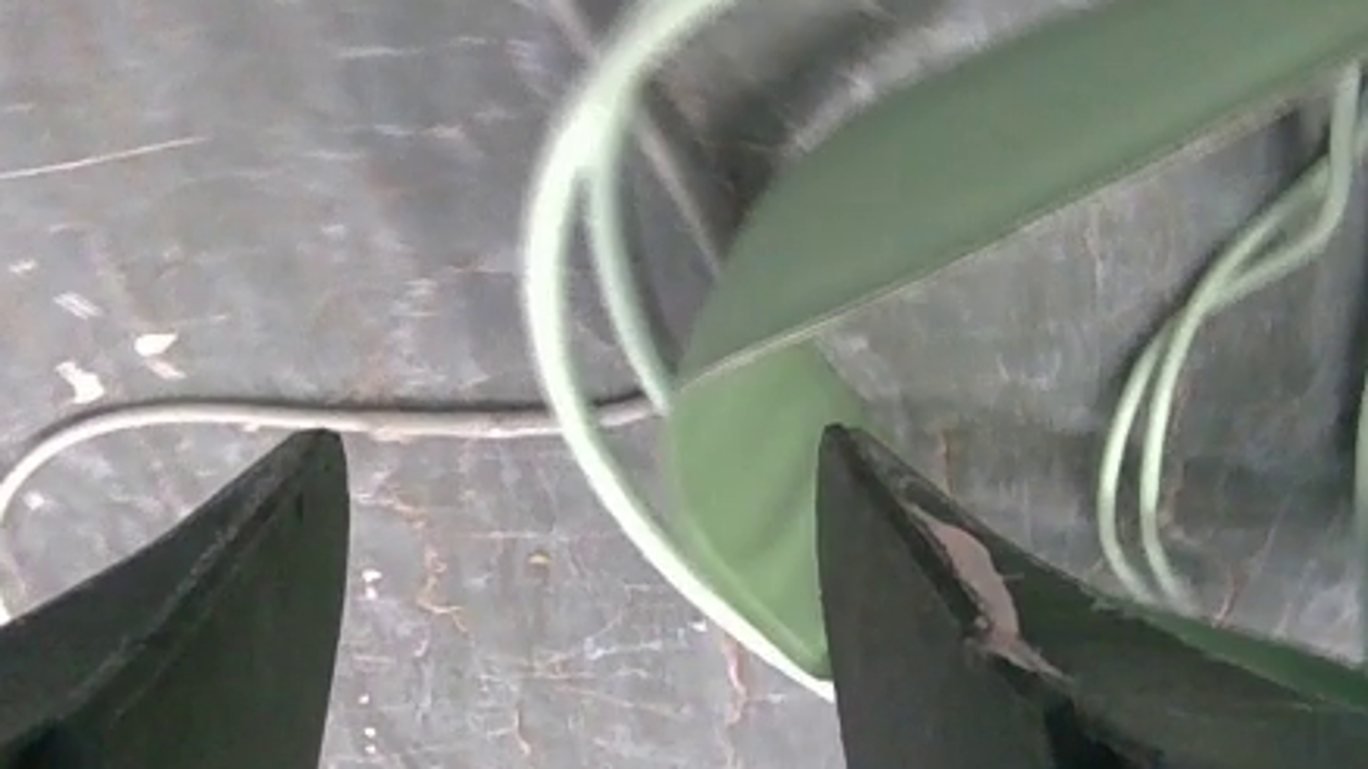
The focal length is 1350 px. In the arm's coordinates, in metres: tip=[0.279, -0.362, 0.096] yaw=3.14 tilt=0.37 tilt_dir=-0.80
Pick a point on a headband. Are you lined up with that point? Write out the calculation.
Headband: at (1063, 107)
Going straight down, the gripper lands at: (718, 103)
Offset right in the image ~ 0.047 m
Offset up in the image ~ 0.029 m
Image right, in the arm's axes = (cos(yaw), sin(yaw)) = (cos(3.14), sin(3.14)) = (-1.000, 0.002)
Image up, in the arm's axes = (-sin(yaw), cos(yaw)) = (-0.002, -1.000)
Move = offset right * image right + offset up * image up = 0.047 * (-1.000, 0.002) + 0.029 * (-0.002, -1.000) = (-0.047, -0.029) m
Goal = tip + move = (0.279, -0.362) + (-0.047, -0.029) = (0.232, -0.391) m
Distance to move = sqrt((-0.047)**2 + (-0.029)**2) = 0.055 m
Lined up (within 0.02 m)? 0.055 >= 0.02, so no
